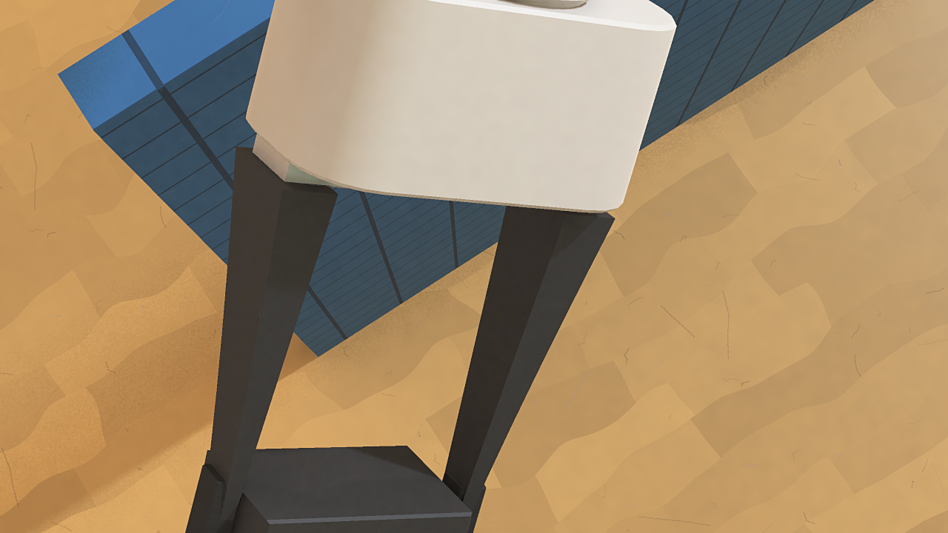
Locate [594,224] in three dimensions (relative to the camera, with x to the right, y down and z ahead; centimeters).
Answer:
(3.2, -1.1, 68.8)

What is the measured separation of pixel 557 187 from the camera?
0.657m

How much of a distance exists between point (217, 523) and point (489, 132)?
0.422 ft

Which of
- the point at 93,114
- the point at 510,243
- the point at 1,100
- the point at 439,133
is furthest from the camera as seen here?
the point at 1,100

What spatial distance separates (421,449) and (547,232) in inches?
44.93

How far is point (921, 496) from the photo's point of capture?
5.959ft

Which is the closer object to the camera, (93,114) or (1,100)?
(93,114)

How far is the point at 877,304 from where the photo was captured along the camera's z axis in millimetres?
1829

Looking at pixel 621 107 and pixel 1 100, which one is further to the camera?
pixel 1 100

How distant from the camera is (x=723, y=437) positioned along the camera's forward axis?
1.821m

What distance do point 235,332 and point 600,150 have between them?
10.4 cm

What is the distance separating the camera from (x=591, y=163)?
659 mm

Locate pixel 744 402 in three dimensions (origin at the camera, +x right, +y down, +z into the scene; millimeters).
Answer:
(190, 95, 1823)

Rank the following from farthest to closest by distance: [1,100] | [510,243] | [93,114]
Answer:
[1,100], [93,114], [510,243]

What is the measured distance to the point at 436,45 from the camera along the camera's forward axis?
62.3cm

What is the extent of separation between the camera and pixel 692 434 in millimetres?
1821

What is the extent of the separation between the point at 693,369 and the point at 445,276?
0.610ft

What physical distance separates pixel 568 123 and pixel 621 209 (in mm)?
1188

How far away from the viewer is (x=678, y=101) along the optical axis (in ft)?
5.539

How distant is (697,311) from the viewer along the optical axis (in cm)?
182.9

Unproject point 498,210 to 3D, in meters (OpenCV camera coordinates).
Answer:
(0.016, -0.035, 1.644)

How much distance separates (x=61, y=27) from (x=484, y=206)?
430 mm

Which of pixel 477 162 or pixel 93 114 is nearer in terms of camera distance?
pixel 477 162
